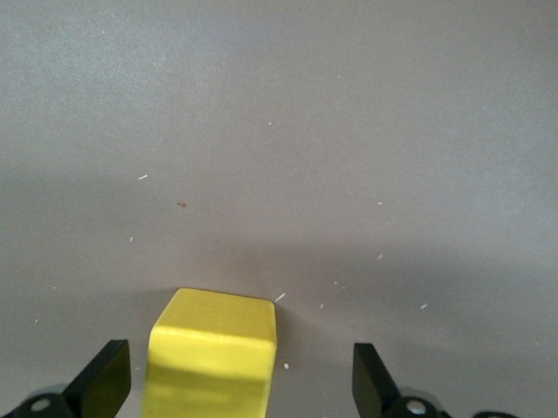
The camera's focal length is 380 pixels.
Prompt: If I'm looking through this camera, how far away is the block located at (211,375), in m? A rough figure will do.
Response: Around 0.15 meters.

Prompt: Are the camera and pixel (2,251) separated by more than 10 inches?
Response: no

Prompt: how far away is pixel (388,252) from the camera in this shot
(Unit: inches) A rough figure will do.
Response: I'd estimate 8 inches.

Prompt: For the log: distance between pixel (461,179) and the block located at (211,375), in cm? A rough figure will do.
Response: Around 15 centimeters.

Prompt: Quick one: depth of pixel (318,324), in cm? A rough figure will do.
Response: 19 centimeters, roughly.

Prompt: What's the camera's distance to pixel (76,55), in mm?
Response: Somewhere near 177 millimeters.

